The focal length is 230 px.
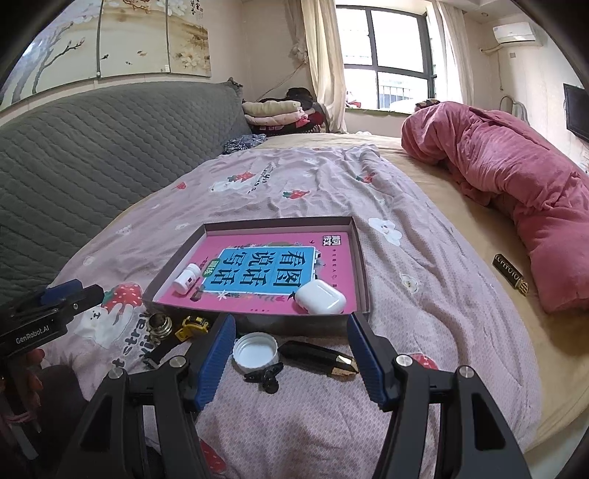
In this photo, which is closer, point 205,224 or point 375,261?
point 375,261

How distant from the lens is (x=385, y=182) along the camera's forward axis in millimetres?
548

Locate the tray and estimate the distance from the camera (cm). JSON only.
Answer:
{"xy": [363, 273], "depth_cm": 28.2}

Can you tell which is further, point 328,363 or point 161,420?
point 328,363

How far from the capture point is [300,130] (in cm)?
177.2

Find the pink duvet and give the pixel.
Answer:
(515, 191)

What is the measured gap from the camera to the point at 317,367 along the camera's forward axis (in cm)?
21.7

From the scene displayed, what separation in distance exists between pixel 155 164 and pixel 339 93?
2.218m

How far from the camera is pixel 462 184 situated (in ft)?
1.927

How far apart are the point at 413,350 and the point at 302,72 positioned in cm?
305.2

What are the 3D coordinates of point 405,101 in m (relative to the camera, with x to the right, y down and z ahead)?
(1.777, -2.461, 2.607)

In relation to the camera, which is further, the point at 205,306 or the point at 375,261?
the point at 375,261

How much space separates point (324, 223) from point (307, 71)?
9.183 feet

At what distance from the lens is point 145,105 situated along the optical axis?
69.9 cm

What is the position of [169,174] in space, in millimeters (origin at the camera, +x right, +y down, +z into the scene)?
(-593, -398, 914)

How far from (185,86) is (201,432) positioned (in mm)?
1551

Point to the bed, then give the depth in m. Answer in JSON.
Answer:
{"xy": [423, 265], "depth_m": 0.320}

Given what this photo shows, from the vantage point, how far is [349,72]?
98.34 inches

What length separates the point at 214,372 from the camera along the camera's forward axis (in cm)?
8.0

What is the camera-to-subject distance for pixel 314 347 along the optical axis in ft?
0.731
